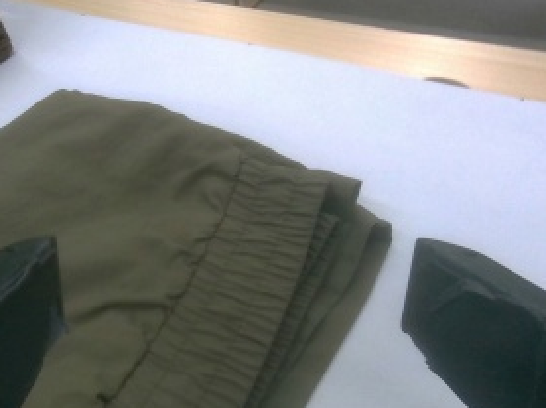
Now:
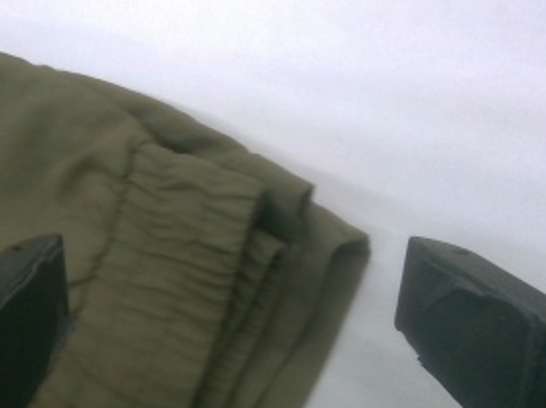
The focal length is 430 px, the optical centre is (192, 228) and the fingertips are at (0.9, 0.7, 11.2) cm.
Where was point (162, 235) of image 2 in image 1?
[262, 211]
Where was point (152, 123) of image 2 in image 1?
[249, 151]
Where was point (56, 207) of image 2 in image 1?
[176, 201]
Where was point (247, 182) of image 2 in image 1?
[320, 177]
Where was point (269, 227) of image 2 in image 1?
[329, 210]
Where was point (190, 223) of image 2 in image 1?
[282, 202]
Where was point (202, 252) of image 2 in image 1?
[291, 217]
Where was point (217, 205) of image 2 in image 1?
[302, 190]
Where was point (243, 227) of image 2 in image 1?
[319, 201]
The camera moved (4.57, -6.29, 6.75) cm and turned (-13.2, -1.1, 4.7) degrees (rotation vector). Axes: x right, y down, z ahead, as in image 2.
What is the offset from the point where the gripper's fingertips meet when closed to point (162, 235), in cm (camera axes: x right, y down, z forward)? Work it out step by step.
In image 1: (262, 211)
Lens distortion: small
Without the rotation = (262, 211) rotated by (13.2, 1.1, -4.7) degrees = (267, 103)
Disparity in y = 103 - 235 = -132 px
Pixels from centre = 103 - 228 = -125 px
Depth = (focal length × move down - pixels from centre × move ahead) / disparity = (430 × (-6.29) - (-125) × 6.75) / (-132) = (-2704.7 - (-843.75)) / (-132) = -1860.95 / (-132) = 14.1 cm
Right of the camera = (x - centre x) × depth / focal length = (162 - 192) × 14.1 / 430 = -1.0 cm
Down from the camera = (y - centre y) × depth / focal length = (235 - 228) × 14.1 / 430 = 0.2 cm
Offset = (right, down, depth) - fingertips = (-1.0, 0.2, 14.1) - (0.9, 0.7, 11.2) = (-1.9, -0.5, 2.9) cm
Between the fingers? no
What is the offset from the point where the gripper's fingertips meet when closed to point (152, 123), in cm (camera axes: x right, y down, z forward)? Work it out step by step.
In image 1: (249, 151)
Lens distortion: small
Without the rotation = (249, 151) rotated by (13.2, 1.1, -4.7) degrees = (251, 37)
Disparity in x = 251 - 152 = 99 px
Pixels from centre = 251 - 192 = 59 px
Depth = (focal length × move right - pixels from centre × move ahead) / disparity = (430 × 4.57 - 59 × 6.75) / 99 = (1965.1 - 398.25) / 99 = 1566.85 / 99 = 15.8 cm
Right of the camera = (x - centre x) × depth / focal length = (152 - 192) × 15.8 / 430 = -1.5 cm
Down from the camera = (y - centre y) × depth / focal length = (123 - 228) × 15.8 / 430 = -3.9 cm
Offset = (right, down, depth) - fingertips = (-1.5, -3.9, 15.8) - (0.9, 0.7, 11.2) = (-2.4, -4.6, 4.6) cm
Between the fingers? no
